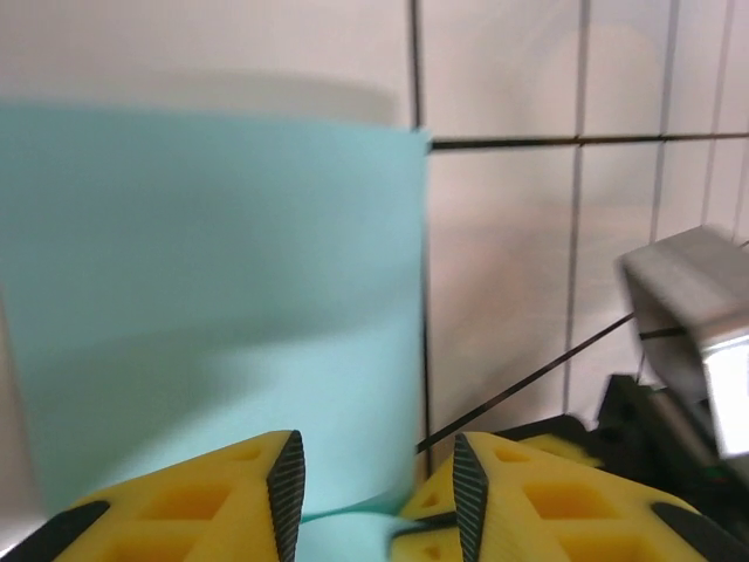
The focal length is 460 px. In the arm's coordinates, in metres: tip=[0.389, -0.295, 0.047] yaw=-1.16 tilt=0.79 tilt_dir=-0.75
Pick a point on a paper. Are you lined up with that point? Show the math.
Paper: pixel (212, 269)
Spot straight below the gripper: (285, 398)
Offset right in the picture ≈ -0.017 m
Offset up in the picture ≈ 0.036 m
Picture right, in the arm's axes = (cos(yaw), sin(yaw)) = (cos(-1.16), sin(-1.16)) = (0.399, -0.917)
Picture up, in the arm's axes = (-sin(yaw), cos(yaw)) = (0.917, 0.399)
Move = offset right × picture right + offset up × picture up = -0.017 × (0.399, -0.917) + 0.036 × (0.917, 0.399) = (0.026, 0.030) m
New position = tip + move = (0.389, -0.295) + (0.026, 0.030) = (0.415, -0.265) m
Length of the move = √(0.026² + 0.030²) = 0.040 m
Lined up (within 0.02 m)? 0.040 ≥ 0.02, so no
